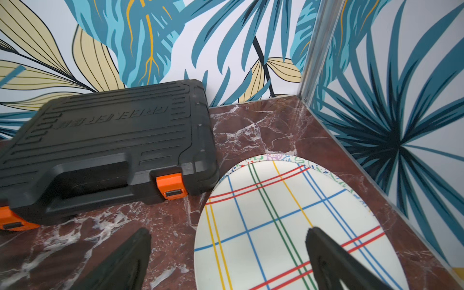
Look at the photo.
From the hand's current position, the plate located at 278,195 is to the right.
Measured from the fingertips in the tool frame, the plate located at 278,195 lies 8.3 centimetres right, 11.0 centimetres down and 14.7 centimetres forward.
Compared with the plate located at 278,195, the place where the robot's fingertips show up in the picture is lower.
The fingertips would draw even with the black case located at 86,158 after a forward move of 15.1 centimetres.
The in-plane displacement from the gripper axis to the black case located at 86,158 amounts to 22.2 centimetres left and 4.6 centimetres down.
